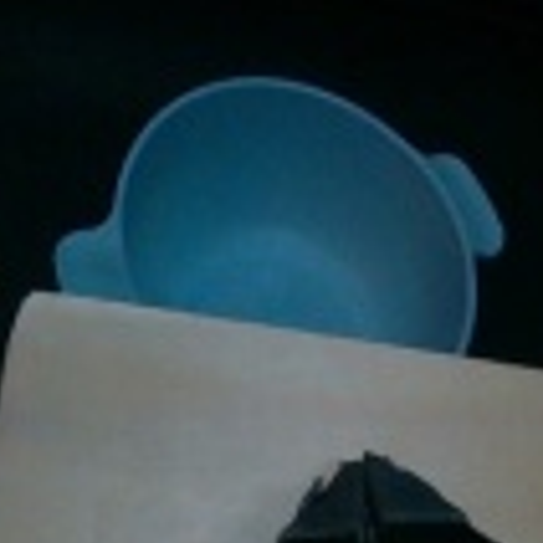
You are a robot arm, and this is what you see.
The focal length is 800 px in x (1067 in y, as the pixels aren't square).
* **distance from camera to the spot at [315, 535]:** 0.11 m
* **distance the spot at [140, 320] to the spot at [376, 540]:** 0.07 m
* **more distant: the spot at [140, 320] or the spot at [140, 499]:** the spot at [140, 320]
